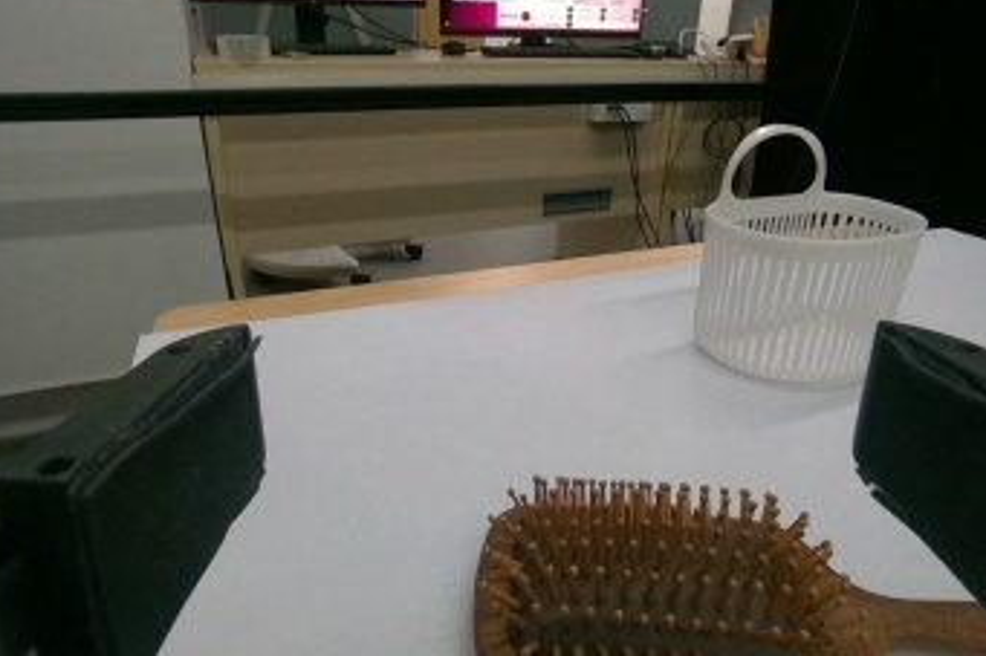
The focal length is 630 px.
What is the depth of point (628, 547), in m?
0.235
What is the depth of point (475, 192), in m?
1.618
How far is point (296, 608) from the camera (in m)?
0.228
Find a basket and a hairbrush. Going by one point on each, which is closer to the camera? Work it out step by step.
Basket: at (805, 267), depth ≈ 34.4 cm
Hairbrush: at (666, 576), depth ≈ 22.5 cm
Depths: 22.5 < 34.4
Answer: hairbrush
